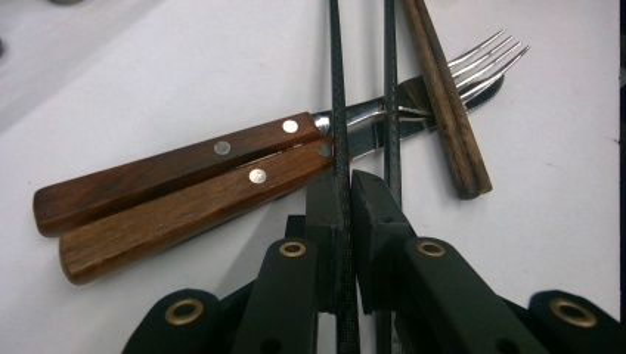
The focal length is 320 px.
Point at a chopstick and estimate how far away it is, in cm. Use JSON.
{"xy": [470, 177], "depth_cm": 12.2}
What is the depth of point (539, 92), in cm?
16.8
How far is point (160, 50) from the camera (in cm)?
14.8
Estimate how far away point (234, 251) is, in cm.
11.0
